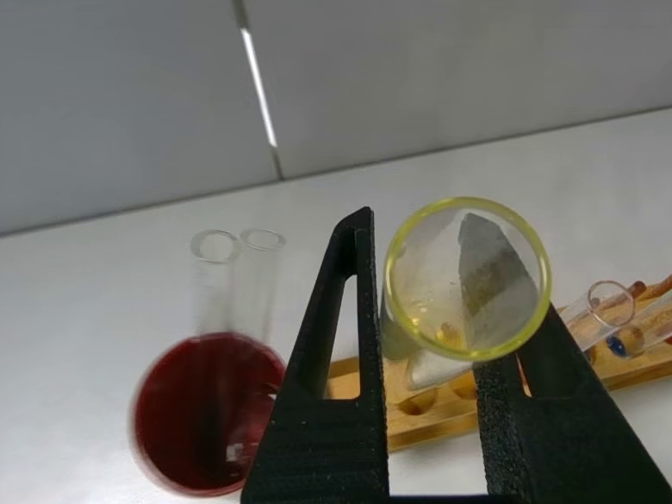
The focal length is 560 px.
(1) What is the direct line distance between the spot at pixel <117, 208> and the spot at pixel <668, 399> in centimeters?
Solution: It comes to 42.9 centimeters.
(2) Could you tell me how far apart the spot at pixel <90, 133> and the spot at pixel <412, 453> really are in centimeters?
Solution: It comes to 29.4 centimeters.
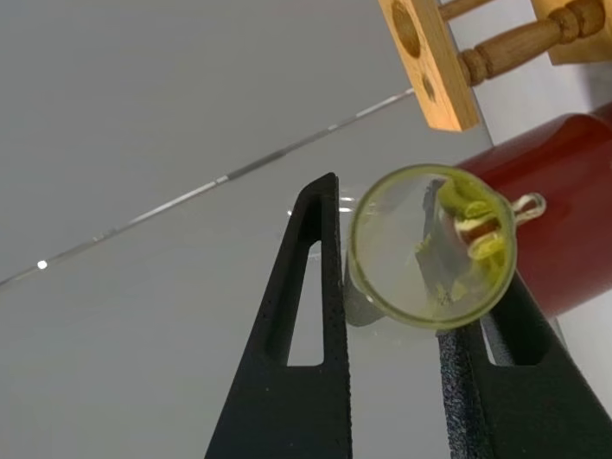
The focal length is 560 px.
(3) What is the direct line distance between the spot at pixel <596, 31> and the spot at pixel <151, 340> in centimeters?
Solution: It comes to 36.7 centimeters.
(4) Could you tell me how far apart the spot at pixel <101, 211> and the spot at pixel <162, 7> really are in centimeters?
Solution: It comes to 15.1 centimeters.
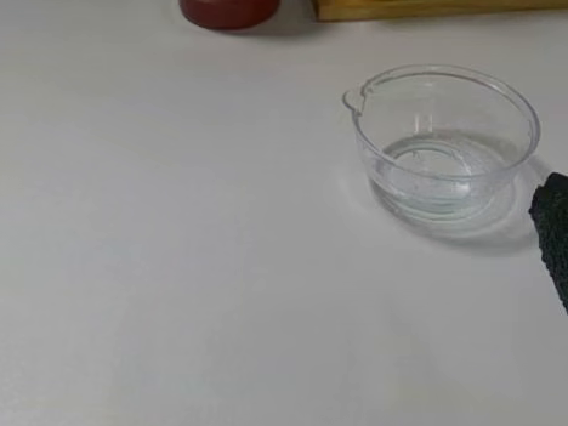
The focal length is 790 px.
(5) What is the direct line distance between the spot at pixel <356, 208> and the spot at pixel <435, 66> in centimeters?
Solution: It comes to 13.0 centimeters.
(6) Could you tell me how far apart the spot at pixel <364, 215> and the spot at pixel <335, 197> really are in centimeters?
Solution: It comes to 1.8 centimeters.
